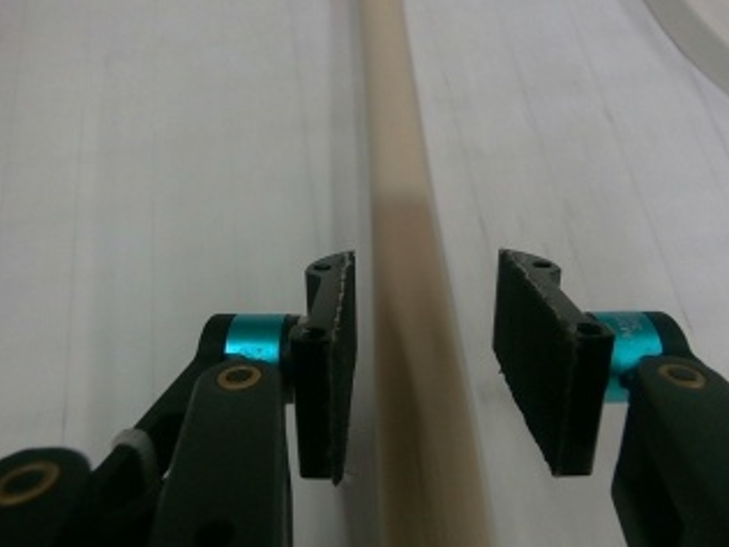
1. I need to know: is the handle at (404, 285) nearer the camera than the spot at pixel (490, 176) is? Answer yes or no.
Yes
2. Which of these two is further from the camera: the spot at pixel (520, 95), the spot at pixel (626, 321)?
The spot at pixel (520, 95) sits farther back.
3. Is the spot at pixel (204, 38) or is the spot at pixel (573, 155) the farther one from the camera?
I'd go with the spot at pixel (204, 38).
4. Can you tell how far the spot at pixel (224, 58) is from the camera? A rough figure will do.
It's roughly 17 centimetres from the lens.
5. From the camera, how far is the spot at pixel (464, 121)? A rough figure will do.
It's roughly 16 centimetres from the lens.
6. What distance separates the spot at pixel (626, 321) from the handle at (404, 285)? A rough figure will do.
Approximately 6 centimetres.
